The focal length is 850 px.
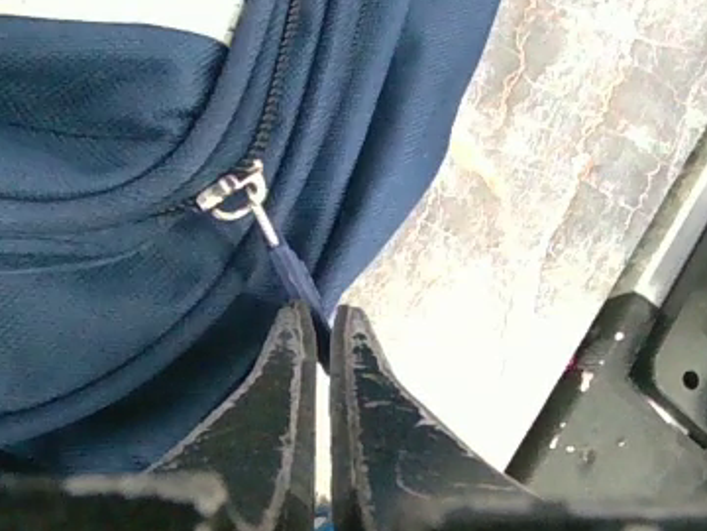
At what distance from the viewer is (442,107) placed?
0.21 meters

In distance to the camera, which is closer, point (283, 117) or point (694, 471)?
point (283, 117)

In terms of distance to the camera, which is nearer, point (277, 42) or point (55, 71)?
point (55, 71)

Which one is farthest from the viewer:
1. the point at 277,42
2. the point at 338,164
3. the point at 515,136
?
the point at 515,136

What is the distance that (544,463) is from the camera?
0.26 meters

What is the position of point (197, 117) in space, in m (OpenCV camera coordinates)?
(-0.028, -0.027, 0.150)

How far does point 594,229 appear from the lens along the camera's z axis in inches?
10.88

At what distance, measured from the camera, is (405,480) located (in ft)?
0.26

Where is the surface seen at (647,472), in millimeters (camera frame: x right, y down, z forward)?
(91, 64, 269)

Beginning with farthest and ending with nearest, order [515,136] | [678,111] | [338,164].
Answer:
[678,111], [515,136], [338,164]

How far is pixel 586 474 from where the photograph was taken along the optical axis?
26.1 centimetres

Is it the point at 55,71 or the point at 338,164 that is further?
the point at 338,164

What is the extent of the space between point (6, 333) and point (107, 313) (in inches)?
0.72

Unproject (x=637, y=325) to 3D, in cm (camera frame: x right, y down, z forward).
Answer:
(9.1, 1.9, 27.5)

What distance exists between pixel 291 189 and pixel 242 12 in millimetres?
38

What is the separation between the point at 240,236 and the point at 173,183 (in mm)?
25

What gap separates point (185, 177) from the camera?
0.15 meters

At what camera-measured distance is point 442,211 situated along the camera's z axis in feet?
0.85

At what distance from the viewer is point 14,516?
3.4 cm

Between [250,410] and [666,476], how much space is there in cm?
21.1

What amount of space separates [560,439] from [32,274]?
171 millimetres

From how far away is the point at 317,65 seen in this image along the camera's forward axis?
0.549 ft

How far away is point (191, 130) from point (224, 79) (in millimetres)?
11
